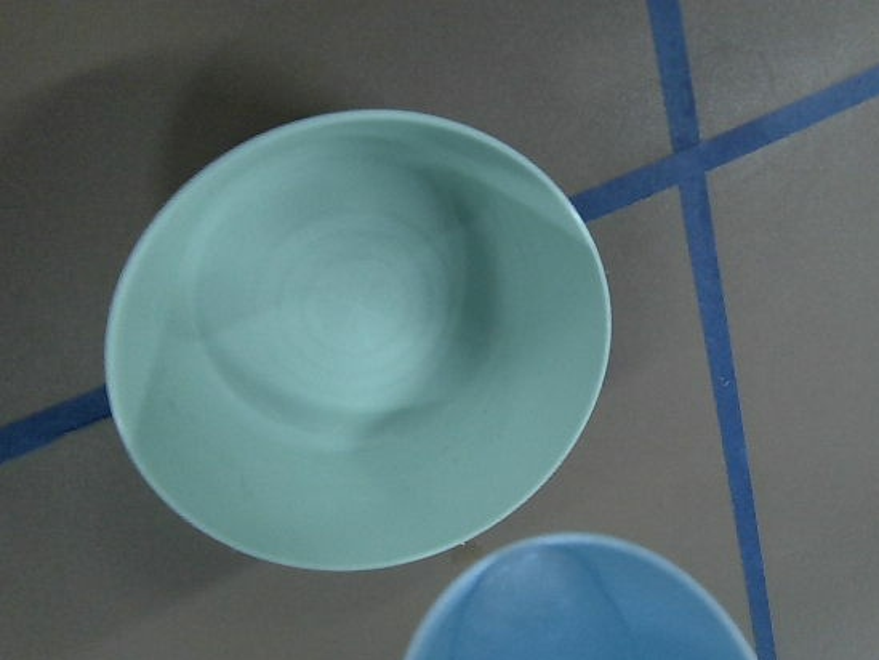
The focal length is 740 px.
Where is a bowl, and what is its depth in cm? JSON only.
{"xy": [361, 321], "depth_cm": 21.2}
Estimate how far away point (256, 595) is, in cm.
24.4
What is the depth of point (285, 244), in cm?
19.4
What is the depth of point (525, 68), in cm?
20.0
